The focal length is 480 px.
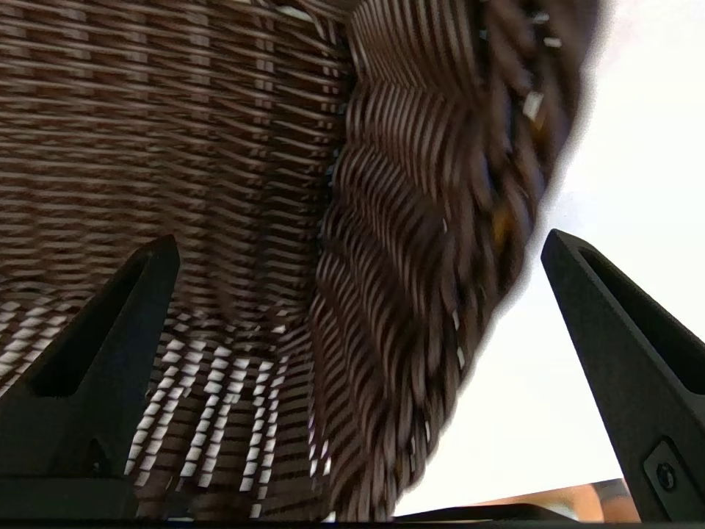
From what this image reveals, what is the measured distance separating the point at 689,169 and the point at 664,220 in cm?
2.7

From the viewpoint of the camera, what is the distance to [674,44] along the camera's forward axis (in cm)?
22.1

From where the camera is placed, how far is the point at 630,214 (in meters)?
0.258

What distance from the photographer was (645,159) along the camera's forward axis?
245 mm

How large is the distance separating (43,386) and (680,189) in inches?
11.26

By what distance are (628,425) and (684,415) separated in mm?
17

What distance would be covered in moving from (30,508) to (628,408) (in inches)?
4.00

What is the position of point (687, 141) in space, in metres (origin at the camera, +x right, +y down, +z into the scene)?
(0.161, -0.059, 0.241)

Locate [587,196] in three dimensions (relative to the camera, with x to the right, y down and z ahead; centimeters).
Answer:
(12.0, -3.5, 25.3)

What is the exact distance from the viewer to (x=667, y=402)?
0.084 meters

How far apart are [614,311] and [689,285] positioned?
0.728 ft

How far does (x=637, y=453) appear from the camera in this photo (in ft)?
0.305

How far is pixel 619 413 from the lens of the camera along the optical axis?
3.87 inches

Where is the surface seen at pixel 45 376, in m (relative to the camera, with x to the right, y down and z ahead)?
(-0.053, 0.019, 0.077)

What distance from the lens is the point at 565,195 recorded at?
252mm

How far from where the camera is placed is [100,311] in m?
0.091

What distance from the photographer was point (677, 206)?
0.256 meters

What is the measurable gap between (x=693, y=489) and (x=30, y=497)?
0.096 m
